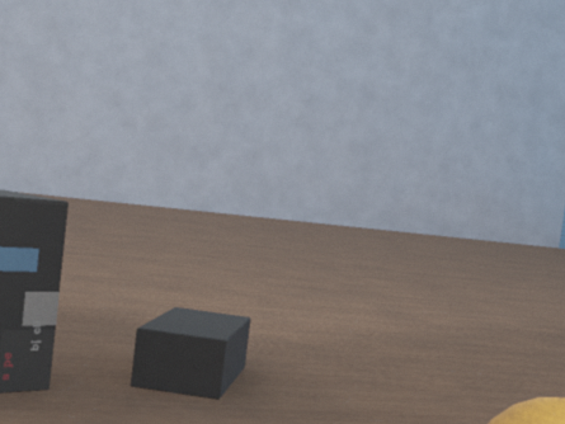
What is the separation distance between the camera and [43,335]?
24.23 inches

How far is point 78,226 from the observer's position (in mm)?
2041

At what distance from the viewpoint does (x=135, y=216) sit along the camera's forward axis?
8.695 ft

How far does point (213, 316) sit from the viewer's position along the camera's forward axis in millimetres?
752

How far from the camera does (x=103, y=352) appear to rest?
30.19 inches

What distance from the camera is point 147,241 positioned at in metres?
1.871

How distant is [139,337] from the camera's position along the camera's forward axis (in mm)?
659

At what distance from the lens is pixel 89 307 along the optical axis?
98.1 centimetres

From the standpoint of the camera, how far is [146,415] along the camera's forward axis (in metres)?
0.591

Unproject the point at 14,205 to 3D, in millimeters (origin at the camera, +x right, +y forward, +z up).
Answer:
(-152, 592, 4)
